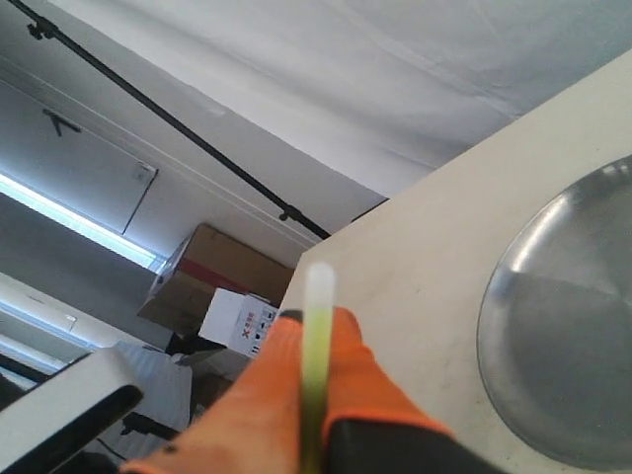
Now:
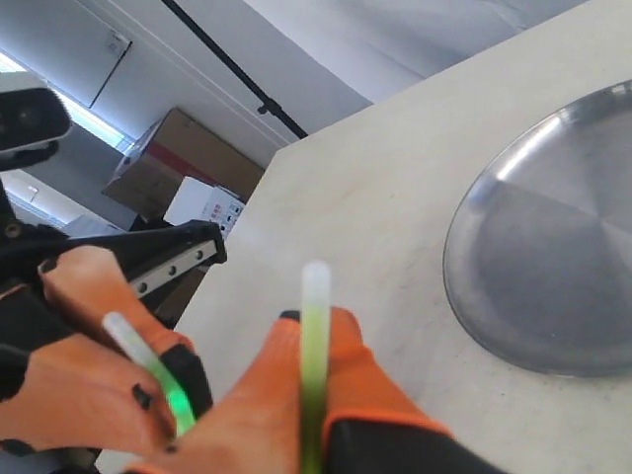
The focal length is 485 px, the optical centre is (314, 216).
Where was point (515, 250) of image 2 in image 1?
[546, 337]
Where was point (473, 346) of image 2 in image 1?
[522, 446]
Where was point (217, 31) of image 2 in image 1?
[235, 151]
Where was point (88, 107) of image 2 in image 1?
[121, 233]
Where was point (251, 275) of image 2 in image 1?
hidden
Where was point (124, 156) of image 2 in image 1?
[157, 275]
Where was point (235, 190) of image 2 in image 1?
[266, 295]
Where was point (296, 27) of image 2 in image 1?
[305, 140]
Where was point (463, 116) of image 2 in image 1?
[473, 205]
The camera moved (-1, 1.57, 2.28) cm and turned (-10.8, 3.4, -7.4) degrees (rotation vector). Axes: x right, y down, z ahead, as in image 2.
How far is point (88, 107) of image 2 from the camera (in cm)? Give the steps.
Same point in image 1: (121, 233)
Lens distortion: small
Without the rotation = (121, 233) rotated by (10.8, -3.4, 7.4) degrees = (89, 112)
Shift in y = 112 - 107 = 5 px, too small to triangulate
Depth by eye ≈ 215.6 cm
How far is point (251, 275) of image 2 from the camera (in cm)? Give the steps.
Same point in image 1: hidden, so can't triangulate
Depth by eye ≈ 80.9 cm
